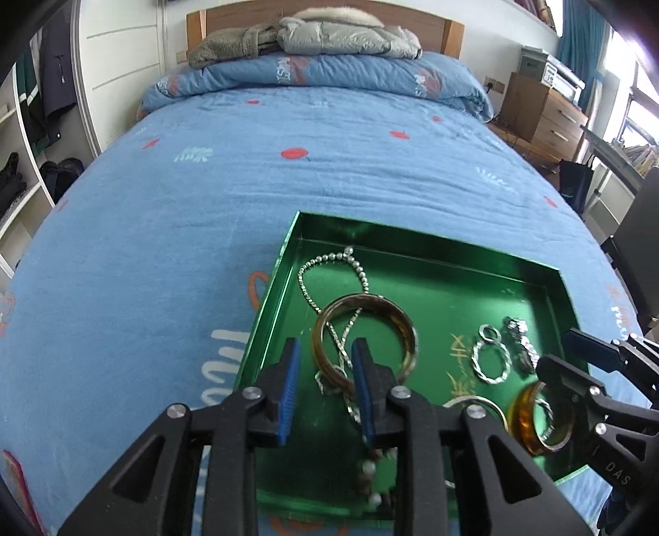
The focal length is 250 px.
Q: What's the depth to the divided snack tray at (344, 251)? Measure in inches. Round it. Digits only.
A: Not in this picture
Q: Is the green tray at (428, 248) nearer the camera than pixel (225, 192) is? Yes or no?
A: Yes
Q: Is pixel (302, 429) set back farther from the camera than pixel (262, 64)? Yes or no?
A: No
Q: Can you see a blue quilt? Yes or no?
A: Yes
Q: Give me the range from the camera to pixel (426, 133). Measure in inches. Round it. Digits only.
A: 20
